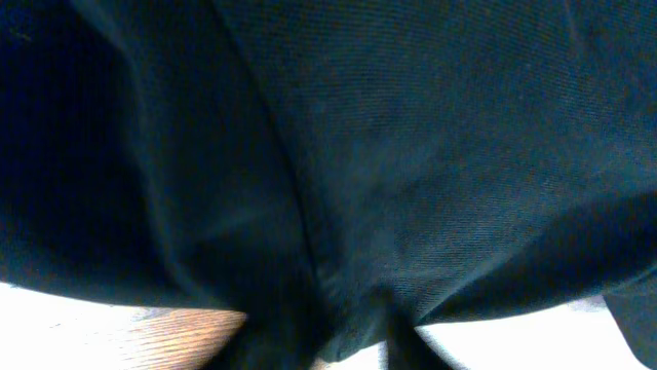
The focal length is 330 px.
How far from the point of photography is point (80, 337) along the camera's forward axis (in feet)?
0.335

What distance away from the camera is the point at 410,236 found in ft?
0.383

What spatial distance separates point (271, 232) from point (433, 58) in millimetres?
68

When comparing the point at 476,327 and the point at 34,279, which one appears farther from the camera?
the point at 476,327

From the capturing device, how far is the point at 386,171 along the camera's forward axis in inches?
4.02

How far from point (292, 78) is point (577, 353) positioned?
22.4 cm

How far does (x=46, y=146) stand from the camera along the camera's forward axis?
0.075 metres

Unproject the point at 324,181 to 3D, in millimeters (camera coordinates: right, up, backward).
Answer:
(-1, 1, -96)

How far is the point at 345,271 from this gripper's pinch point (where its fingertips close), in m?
0.022

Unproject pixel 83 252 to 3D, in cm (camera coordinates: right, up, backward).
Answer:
(-6.5, -1.8, -8.6)

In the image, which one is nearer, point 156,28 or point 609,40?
point 156,28

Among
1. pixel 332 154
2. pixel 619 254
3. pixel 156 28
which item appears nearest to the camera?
pixel 156 28

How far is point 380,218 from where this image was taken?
0.367 feet

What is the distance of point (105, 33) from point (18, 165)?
37mm

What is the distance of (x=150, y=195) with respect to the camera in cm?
8.5

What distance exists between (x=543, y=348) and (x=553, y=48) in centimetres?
16.2

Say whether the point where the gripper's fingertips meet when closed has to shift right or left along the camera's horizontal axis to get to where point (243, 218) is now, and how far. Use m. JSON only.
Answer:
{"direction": "left", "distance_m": 0.024}

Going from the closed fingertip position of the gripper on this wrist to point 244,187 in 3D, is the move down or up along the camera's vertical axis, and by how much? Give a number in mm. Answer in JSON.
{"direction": "up", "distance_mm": 33}

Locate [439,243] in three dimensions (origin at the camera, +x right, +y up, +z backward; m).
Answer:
(0.040, -0.021, -0.121)

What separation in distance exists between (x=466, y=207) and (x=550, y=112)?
0.040 metres

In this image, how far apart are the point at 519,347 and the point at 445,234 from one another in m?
0.104

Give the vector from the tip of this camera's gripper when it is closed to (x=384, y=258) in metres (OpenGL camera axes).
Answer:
(0.021, 0.008, -0.024)

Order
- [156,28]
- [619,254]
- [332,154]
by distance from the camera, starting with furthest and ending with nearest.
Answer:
[619,254], [332,154], [156,28]

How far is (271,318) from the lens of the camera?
110 millimetres

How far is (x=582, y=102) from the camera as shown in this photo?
0.354 ft

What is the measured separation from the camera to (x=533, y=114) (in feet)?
0.348
